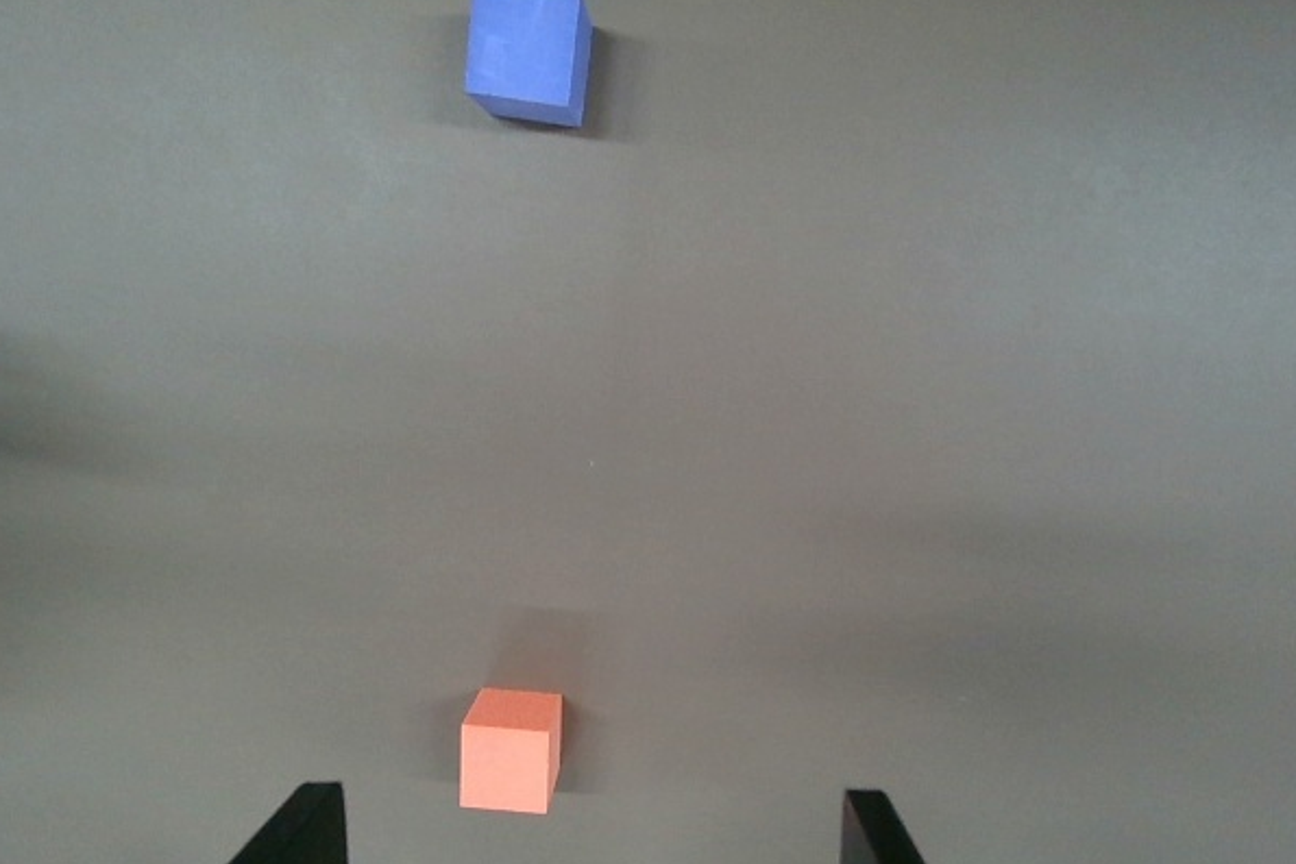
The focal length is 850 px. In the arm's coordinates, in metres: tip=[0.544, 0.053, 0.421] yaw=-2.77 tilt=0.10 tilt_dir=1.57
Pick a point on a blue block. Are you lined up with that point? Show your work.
Blue block: pixel (532, 31)
Going straight down, the gripper lands at: (657, 455)
Error right in the picture: about -0.064 m
Error up in the picture: about 0.248 m
Picture right, in the arm's axes = (cos(yaw), sin(yaw)) = (cos(-2.77), sin(-2.77)) = (-0.932, -0.363)
Picture up, in the arm's axes = (-sin(yaw), cos(yaw)) = (0.363, -0.932)
Move = error right * picture right + error up * picture up = -0.064 * (-0.932, -0.363) + 0.248 * (0.363, -0.932) = (0.150, -0.208) m
Goal = tip + move = (0.544, 0.053) + (0.150, -0.208) = (0.694, -0.155) m
Distance to move = sqrt(0.150^2 + (-0.208)^2) = 0.256 m
Lined up (within 0.02 m)? 0.256 >= 0.02, so no
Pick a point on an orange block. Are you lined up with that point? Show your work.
Orange block: pixel (512, 723)
Going straight down, the gripper lands at: (657, 455)
Error right in the picture: about -0.101 m
Error up in the picture: about -0.180 m
Picture right, in the arm's axes = (cos(yaw), sin(yaw)) = (cos(-2.77), sin(-2.77)) = (-0.932, -0.363)
Picture up, in the arm's axes = (-sin(yaw), cos(yaw)) = (0.363, -0.932)
Move = error right * picture right + error up * picture up = -0.101 * (-0.932, -0.363) + (-0.180) * (0.363, -0.932) = (0.029, 0.204) m
Goal = tip + move = (0.544, 0.053) + (0.029, 0.204) = (0.573, 0.257) m
Distance to move = sqrt(0.029^2 + 0.204^2) = 0.206 m
Lined up (within 0.02 m)? 0.206 >= 0.02, so no
